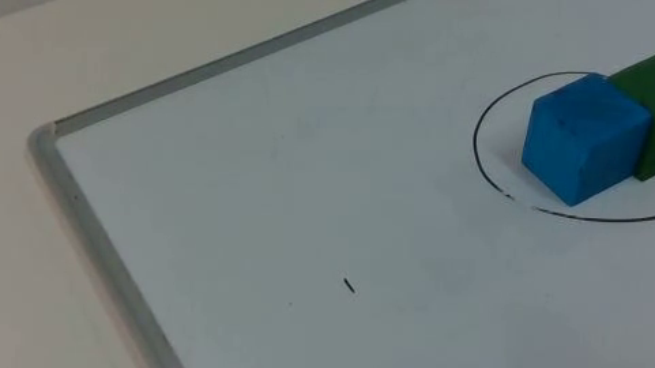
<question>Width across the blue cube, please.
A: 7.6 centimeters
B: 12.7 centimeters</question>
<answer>A</answer>
